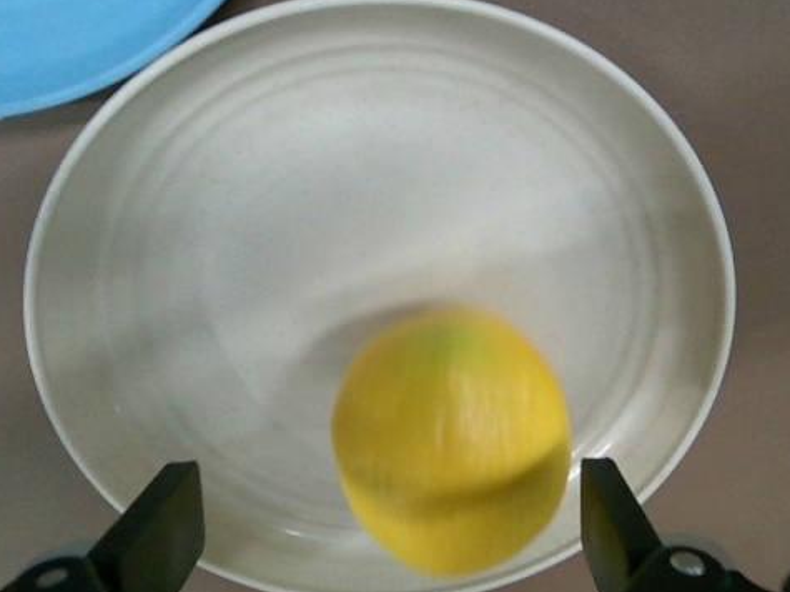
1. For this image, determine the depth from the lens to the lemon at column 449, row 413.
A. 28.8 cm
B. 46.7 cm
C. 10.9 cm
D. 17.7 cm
D. 17.7 cm
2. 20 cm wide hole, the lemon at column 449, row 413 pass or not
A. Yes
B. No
A. Yes
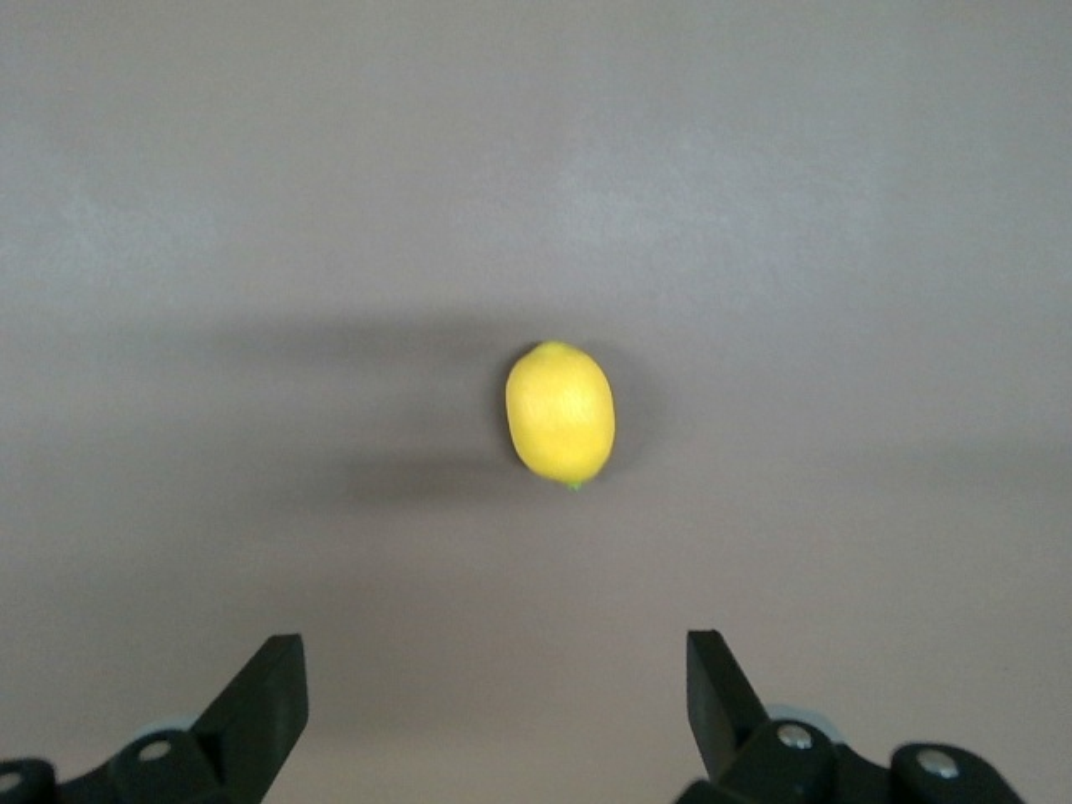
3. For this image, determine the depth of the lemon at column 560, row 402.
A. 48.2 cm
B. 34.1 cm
B. 34.1 cm
